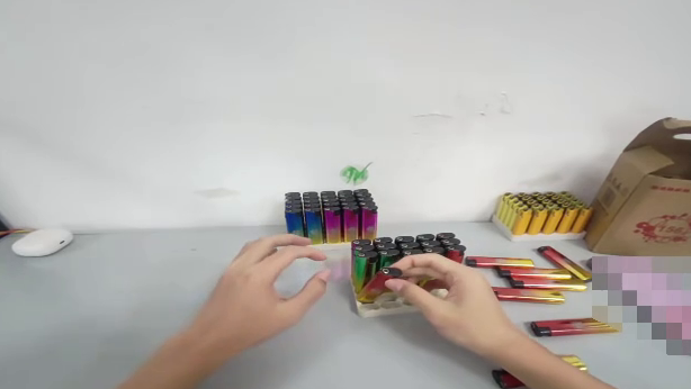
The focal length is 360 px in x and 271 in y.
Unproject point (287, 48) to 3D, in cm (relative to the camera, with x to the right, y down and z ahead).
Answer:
(-6.5, -22.2, 45.9)

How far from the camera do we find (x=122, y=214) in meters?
0.543

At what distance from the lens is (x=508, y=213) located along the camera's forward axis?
49.3cm

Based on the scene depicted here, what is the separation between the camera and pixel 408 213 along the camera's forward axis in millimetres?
542

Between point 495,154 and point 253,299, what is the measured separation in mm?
396

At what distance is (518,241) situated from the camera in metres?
0.476

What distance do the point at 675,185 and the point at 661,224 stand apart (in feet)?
0.236

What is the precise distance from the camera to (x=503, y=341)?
247mm

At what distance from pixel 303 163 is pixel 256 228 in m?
0.148

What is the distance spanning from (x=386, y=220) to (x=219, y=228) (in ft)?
0.812

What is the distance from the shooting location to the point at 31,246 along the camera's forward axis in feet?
1.583

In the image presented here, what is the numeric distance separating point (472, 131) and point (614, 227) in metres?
0.243

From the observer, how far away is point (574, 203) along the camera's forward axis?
0.482m

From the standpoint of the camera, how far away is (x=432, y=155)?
482 millimetres

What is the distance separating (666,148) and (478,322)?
37.4 centimetres

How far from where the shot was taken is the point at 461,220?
0.550m

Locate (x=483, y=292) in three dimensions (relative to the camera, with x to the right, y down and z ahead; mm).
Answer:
(111, 105, 271)

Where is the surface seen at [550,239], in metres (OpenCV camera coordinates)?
(0.292, 0.084, 0.481)
